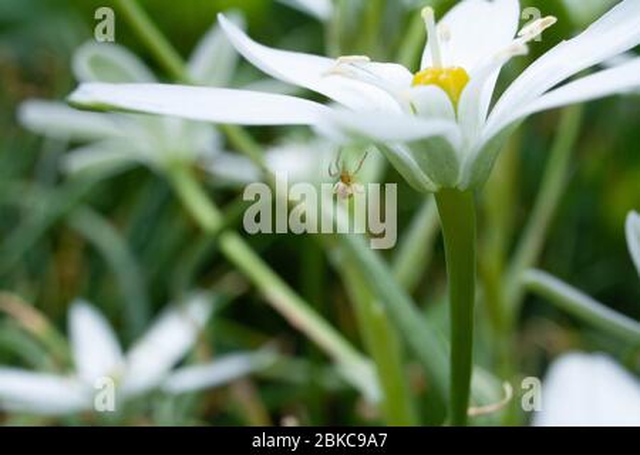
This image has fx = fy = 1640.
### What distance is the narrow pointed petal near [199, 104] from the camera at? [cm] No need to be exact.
12 centimetres

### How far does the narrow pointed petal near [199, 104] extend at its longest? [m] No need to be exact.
0.02 metres

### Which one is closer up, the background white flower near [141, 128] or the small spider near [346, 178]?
the small spider

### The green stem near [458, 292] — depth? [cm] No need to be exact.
13 centimetres

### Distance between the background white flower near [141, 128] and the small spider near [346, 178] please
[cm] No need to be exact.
10 centimetres

